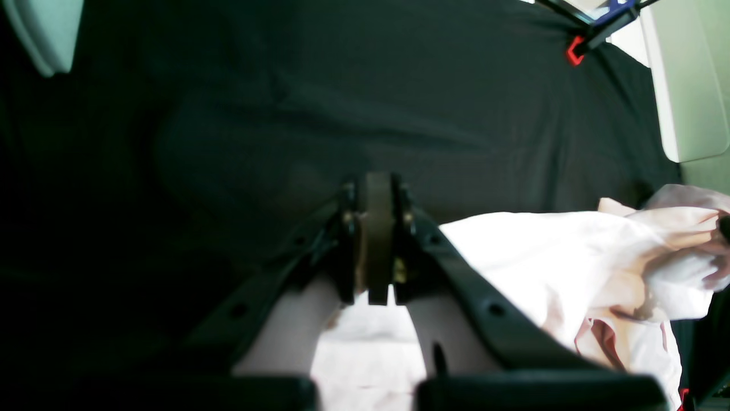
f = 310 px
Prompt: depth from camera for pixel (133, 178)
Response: 22.5 cm.

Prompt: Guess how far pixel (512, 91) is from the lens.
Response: 40.3 cm.

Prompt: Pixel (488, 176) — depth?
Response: 36.3 cm.

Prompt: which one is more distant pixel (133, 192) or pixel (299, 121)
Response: Pixel (299, 121).

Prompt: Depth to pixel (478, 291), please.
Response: 6.7 cm.

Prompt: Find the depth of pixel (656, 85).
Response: 64.3 cm.

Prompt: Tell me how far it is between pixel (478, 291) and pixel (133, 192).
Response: 25.2 cm.

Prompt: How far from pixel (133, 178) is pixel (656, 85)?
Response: 91.4 cm.

